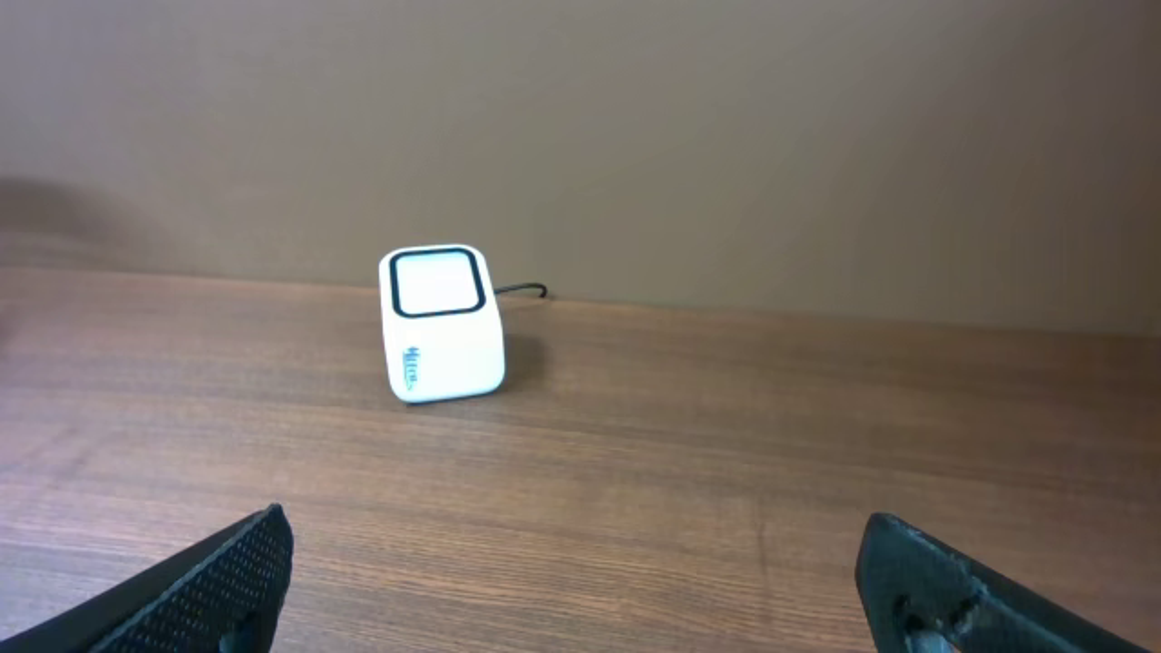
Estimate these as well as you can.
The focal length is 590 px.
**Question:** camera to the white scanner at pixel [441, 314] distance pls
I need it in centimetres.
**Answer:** 45.8

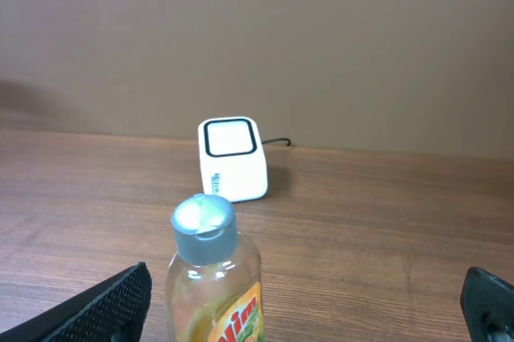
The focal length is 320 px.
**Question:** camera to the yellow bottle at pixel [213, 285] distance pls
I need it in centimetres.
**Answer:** 16.2

